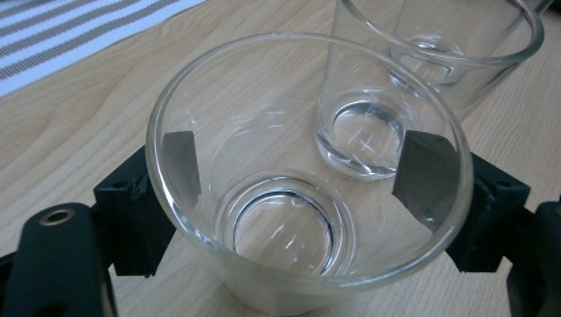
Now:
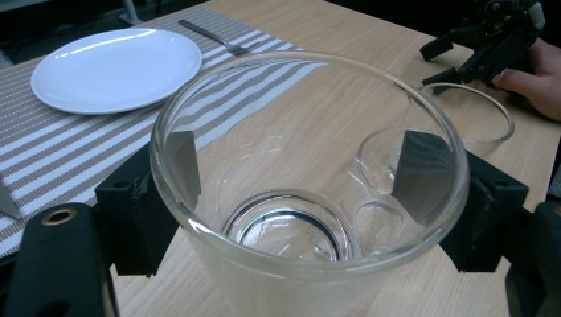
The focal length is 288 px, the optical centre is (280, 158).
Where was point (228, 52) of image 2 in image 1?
out of view
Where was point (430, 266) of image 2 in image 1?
hidden
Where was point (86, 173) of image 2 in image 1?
out of view
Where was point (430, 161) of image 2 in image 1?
on the gripper
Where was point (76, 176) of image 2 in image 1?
out of view
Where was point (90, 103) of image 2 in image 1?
out of view
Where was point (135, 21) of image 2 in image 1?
out of view
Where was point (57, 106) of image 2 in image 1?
out of view
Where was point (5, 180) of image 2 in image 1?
out of view
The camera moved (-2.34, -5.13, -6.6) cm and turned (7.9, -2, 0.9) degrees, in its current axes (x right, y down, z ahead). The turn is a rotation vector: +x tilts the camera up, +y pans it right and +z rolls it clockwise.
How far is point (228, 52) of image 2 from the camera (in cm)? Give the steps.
Match in image 1: out of view, so can't triangulate
Estimated depth ≈ 43.5 cm
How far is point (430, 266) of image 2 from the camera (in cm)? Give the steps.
Match in image 1: hidden, so can't triangulate
Estimated depth ≈ 22.3 cm
